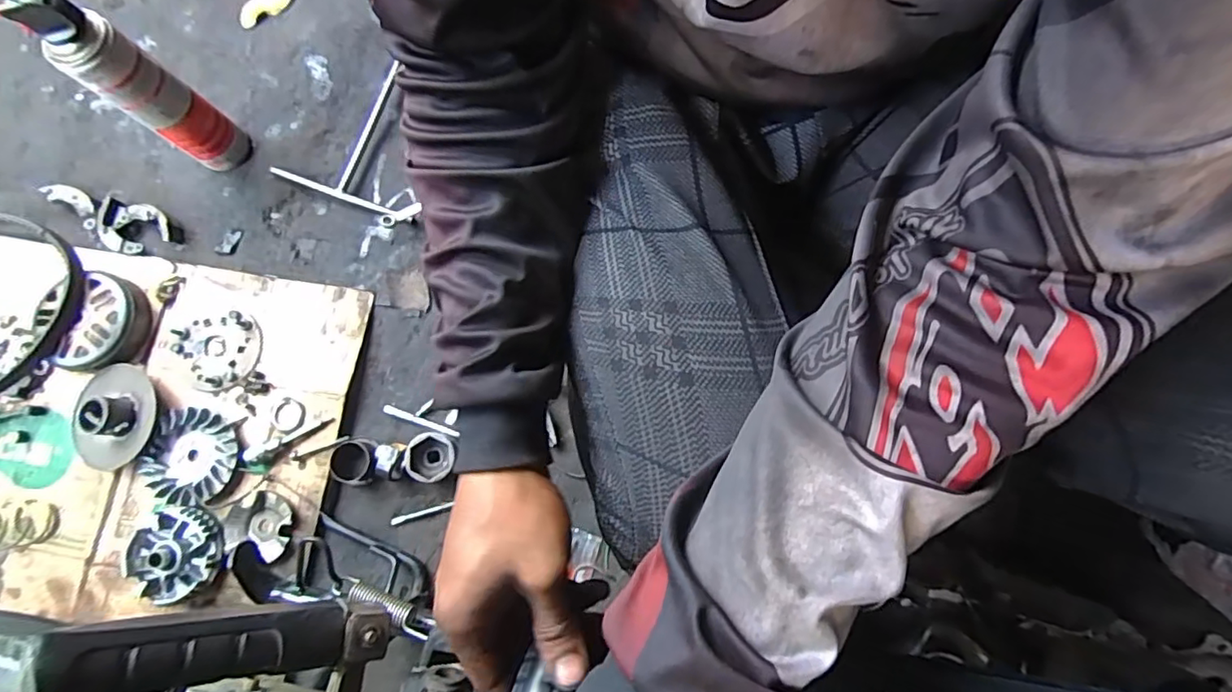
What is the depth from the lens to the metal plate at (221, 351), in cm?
67.7
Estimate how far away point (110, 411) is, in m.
0.643
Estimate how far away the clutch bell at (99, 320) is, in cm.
67.4
